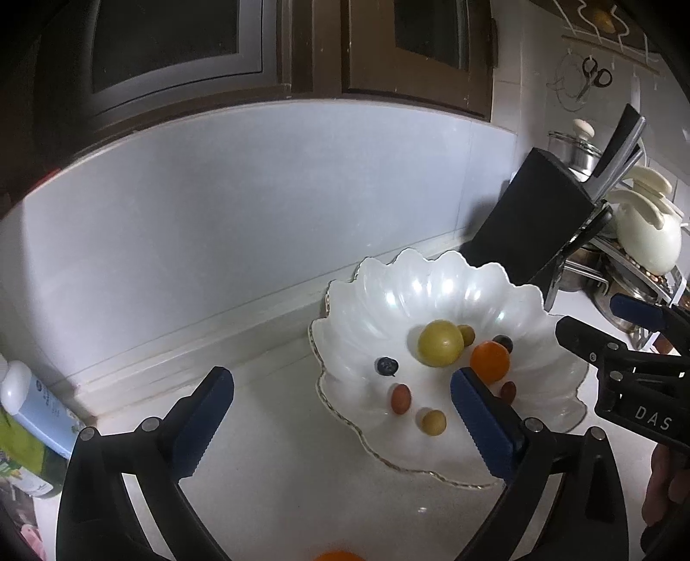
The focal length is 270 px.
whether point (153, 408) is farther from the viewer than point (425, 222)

no

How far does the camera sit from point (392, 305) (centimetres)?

31.0 cm

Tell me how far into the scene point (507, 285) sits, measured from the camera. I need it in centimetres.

29.6 cm

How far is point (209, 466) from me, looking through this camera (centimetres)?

18.2 cm

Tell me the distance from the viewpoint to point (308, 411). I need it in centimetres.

23.6 cm

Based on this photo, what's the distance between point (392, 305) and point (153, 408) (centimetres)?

30.6 cm

